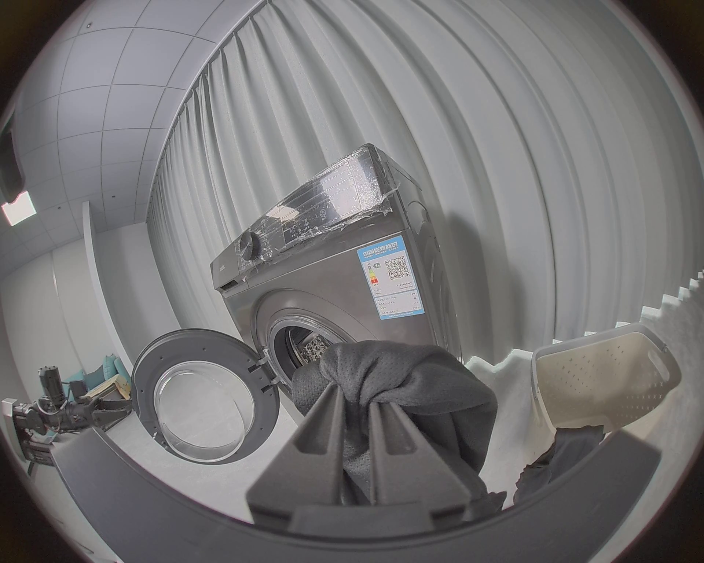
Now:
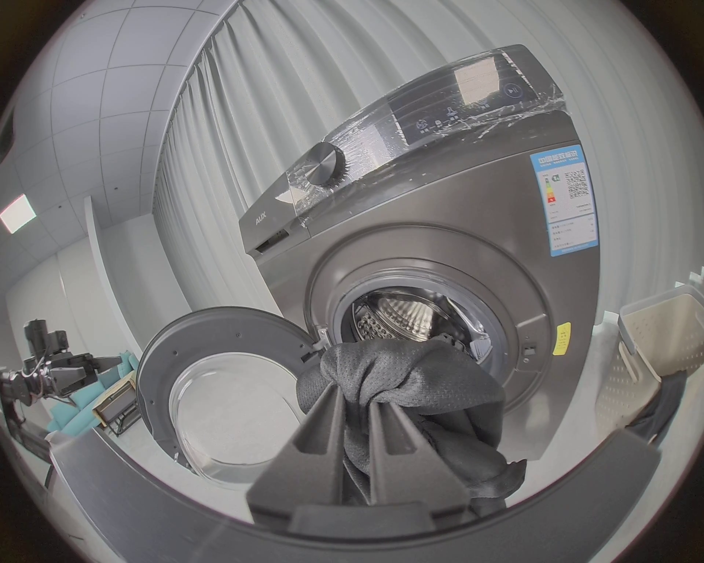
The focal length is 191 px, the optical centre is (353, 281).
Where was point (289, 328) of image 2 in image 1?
[240, 347]
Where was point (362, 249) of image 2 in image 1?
[278, 300]
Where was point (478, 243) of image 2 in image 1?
[335, 307]
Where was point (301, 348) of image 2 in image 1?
[248, 362]
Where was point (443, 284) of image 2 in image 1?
[322, 329]
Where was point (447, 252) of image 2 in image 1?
[320, 309]
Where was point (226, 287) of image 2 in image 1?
[210, 301]
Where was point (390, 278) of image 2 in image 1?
[294, 321]
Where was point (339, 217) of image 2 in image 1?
[262, 279]
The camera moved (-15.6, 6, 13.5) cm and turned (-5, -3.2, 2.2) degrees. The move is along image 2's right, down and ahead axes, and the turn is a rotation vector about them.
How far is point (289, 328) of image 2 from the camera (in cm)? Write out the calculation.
Match in image 1: (240, 347)
Lens distortion: too large to triangulate
Depth by eye: about 37.8 cm
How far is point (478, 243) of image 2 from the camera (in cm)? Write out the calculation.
Match in image 1: (335, 307)
Lens distortion: too large to triangulate
Depth by eye: about 19.4 cm
